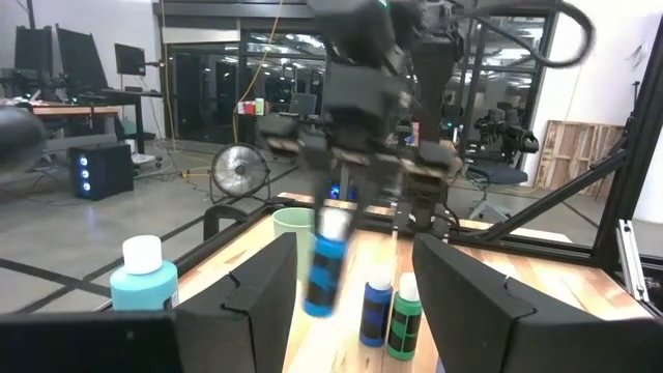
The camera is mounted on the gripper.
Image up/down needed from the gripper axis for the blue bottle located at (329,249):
down
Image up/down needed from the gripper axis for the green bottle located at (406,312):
down
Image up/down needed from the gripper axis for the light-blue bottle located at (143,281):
down
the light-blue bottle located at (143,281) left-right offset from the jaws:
left by 6.3 inches
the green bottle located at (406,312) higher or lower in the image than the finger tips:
lower
